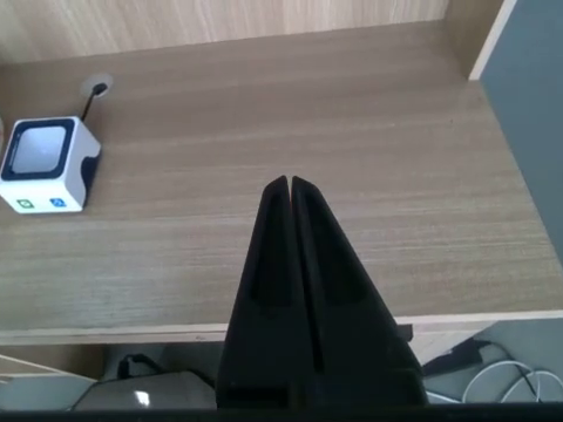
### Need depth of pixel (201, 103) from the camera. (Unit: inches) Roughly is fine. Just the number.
22

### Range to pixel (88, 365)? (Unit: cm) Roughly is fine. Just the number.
100

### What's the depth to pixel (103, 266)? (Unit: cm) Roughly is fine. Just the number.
43

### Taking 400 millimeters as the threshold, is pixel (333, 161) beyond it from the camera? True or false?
True

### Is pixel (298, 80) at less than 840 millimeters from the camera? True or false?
True

